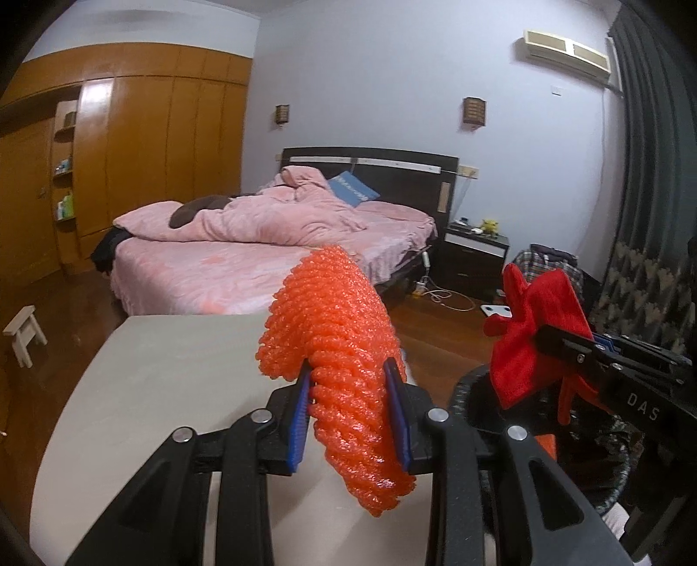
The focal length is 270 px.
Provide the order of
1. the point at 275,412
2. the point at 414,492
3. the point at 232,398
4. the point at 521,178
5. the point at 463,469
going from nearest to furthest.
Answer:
the point at 463,469
the point at 275,412
the point at 414,492
the point at 232,398
the point at 521,178

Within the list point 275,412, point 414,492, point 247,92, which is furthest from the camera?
point 247,92

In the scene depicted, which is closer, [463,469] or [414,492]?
[463,469]

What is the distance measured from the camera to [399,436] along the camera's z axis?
75 mm

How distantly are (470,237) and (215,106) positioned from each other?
3300 mm

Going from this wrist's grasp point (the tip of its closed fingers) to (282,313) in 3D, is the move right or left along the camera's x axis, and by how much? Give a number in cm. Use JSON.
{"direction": "left", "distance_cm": 3.6}

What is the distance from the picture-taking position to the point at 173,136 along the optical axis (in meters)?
2.160

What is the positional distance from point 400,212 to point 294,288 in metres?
1.949

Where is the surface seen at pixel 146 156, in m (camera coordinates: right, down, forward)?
(-2.214, -1.527, 1.980)

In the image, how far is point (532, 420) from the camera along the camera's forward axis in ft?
1.237

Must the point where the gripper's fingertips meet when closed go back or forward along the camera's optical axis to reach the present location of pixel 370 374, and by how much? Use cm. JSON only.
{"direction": "back", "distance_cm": 2.8}

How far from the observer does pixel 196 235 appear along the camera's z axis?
1090 millimetres

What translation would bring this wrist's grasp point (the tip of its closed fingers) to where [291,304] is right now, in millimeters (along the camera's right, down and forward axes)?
(-31, -30, 12)

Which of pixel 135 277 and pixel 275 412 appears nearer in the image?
pixel 275 412

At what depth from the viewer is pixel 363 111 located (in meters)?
2.142

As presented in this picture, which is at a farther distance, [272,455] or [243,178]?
[243,178]

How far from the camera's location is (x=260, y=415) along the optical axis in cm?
7.5

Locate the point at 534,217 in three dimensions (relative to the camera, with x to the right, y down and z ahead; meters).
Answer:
(1.516, -0.643, 1.724)

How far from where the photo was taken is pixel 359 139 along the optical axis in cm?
228.2

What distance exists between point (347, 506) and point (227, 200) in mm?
1397

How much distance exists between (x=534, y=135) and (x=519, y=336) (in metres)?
2.349

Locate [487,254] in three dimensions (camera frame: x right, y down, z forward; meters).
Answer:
(0.988, -0.305, 1.712)

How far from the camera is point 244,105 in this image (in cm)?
274.9

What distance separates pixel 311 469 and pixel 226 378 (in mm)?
192

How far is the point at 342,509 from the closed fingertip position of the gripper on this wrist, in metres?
0.197

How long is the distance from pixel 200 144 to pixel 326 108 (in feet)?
5.259

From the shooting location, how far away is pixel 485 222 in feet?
6.264
